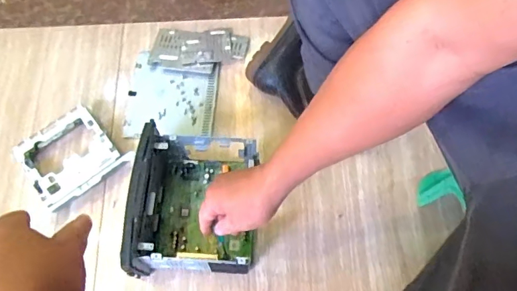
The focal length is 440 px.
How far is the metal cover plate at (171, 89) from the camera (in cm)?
79.9
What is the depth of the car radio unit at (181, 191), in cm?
65.3
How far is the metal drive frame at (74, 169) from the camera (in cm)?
73.1
